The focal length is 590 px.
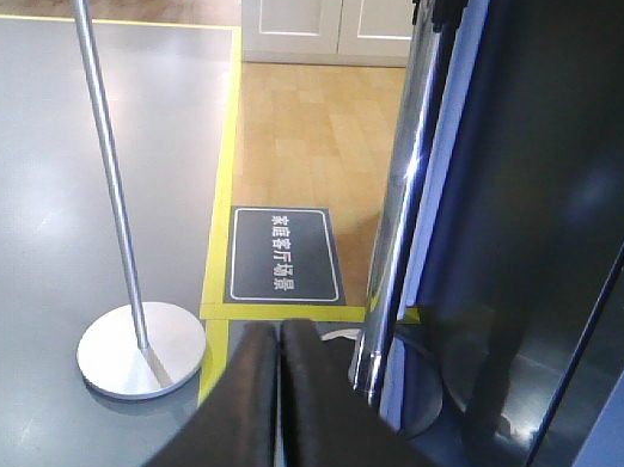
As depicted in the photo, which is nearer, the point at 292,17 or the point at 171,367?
the point at 171,367

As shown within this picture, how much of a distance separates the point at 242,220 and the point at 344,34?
5.147 feet

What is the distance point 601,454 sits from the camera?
774 millimetres

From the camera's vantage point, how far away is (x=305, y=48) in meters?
2.97

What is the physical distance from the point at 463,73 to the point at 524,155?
0.27m

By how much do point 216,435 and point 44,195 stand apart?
1.94 m

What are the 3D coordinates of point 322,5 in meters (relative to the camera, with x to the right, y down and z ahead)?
(0.050, -1.117, 2.864)

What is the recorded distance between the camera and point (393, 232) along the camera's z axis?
1031mm

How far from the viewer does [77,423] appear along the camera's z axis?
3.797ft

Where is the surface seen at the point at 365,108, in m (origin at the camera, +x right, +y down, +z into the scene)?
(0.232, -0.549, 2.580)

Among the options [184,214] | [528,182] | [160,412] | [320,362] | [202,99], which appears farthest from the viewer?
[202,99]

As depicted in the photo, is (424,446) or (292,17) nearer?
(424,446)

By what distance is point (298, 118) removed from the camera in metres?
2.44

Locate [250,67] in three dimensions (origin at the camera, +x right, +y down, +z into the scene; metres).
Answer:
(-0.305, -0.828, 2.903)

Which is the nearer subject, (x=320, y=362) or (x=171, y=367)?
(x=320, y=362)

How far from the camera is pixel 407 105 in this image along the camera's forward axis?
911 mm

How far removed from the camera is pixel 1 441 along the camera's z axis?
111.4cm

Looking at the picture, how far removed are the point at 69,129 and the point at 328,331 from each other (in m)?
1.40

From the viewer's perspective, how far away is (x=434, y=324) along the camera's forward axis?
1338 mm

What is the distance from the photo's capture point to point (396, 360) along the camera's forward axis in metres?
1.32

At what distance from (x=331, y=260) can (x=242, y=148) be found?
0.73 m

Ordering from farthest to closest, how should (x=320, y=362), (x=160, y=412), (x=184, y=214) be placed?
(x=184, y=214), (x=160, y=412), (x=320, y=362)

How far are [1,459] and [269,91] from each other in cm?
194.4
